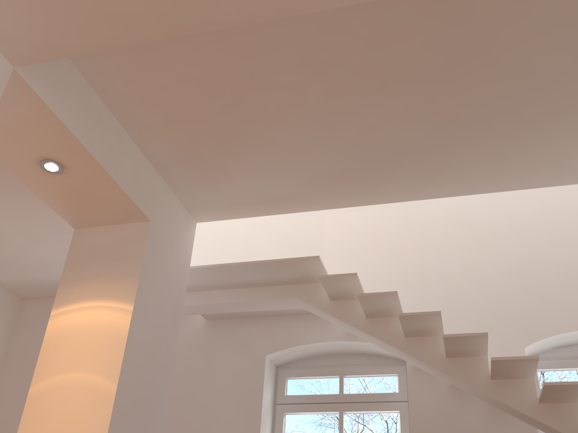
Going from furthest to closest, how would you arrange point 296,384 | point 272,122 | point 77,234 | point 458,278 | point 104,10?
point 296,384 → point 458,278 → point 77,234 → point 272,122 → point 104,10

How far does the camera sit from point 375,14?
3.11m

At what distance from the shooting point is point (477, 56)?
332 centimetres

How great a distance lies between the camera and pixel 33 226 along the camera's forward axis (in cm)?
525

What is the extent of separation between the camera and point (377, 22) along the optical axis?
315 cm

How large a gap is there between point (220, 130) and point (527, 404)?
9.37 feet

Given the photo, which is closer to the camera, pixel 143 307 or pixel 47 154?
pixel 47 154

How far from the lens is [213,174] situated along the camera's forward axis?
14.5ft

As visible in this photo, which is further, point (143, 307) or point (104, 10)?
point (143, 307)

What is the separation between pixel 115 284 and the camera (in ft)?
13.3

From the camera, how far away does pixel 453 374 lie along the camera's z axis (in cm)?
436

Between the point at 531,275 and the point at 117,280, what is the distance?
3.56 m

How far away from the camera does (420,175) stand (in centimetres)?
430

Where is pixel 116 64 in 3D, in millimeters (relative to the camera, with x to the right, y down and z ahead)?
(-1025, -900, 3524)

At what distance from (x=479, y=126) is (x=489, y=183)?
67 cm

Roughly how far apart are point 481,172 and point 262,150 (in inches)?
62.1

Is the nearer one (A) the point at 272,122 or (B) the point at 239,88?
(B) the point at 239,88

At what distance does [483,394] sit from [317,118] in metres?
2.32

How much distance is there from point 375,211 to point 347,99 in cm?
255

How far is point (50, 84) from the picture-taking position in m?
3.30

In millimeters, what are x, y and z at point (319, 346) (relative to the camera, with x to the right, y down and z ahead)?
(290, 1231, 5578)

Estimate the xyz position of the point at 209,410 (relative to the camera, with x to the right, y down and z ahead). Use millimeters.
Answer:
(-735, 1779, 5439)

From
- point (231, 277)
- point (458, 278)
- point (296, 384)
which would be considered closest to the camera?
point (231, 277)
